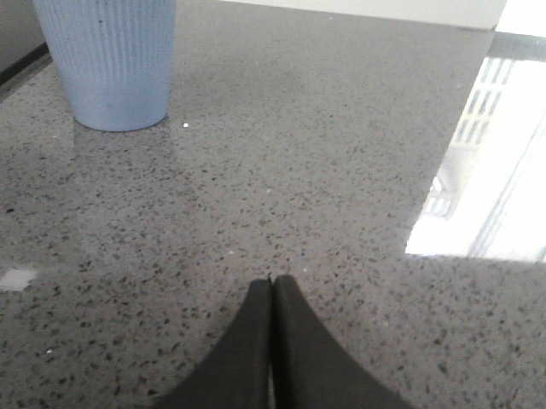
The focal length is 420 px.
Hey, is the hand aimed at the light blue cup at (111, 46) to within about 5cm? no
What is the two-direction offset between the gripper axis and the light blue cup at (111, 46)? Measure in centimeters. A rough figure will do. 8cm left / 7cm up
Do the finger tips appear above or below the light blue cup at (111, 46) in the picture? below
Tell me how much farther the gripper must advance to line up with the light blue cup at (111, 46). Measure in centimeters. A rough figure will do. 13cm
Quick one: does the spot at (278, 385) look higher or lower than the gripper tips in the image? lower
